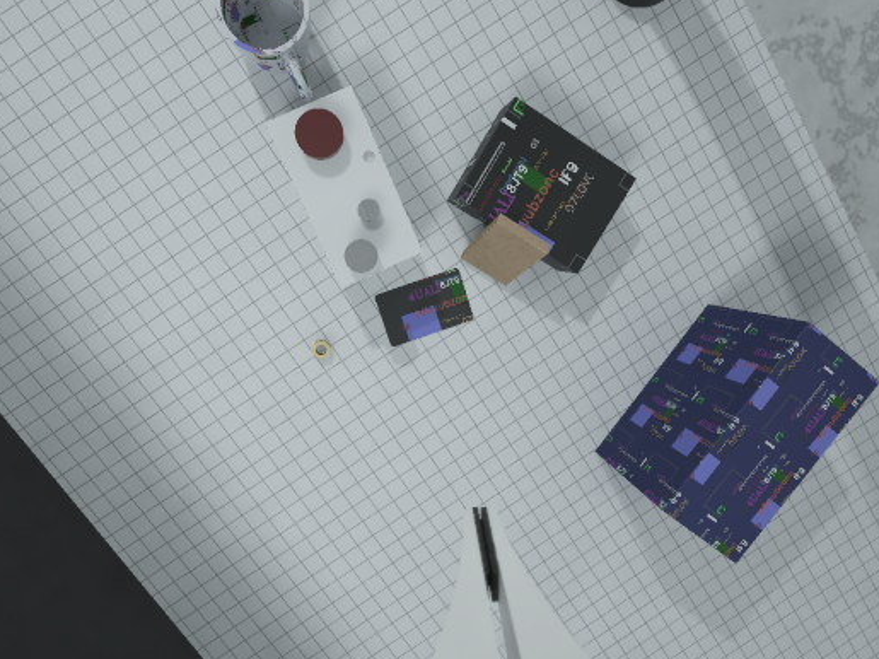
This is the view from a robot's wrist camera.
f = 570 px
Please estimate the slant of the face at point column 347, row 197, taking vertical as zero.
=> ~90°
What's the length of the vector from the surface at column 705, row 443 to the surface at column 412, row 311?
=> ~0.278m
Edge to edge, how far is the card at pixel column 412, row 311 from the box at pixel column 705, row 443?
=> ~0.188m
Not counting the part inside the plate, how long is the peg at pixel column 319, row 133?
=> ~0.014m
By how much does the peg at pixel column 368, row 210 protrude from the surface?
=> ~0.007m
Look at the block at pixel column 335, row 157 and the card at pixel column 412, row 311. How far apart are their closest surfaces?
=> ~0.023m
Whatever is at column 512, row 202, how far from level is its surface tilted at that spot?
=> ~0°
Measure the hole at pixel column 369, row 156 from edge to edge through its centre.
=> ~0.010m
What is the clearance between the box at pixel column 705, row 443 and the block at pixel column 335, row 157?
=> ~0.273m
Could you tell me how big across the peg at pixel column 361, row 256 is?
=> ~0.027m
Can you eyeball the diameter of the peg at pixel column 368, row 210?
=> ~0.019m
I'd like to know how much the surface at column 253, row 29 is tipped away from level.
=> ~0°
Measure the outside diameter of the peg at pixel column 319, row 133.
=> ~0.038m
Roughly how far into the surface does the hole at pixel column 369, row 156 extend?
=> ~0.005m
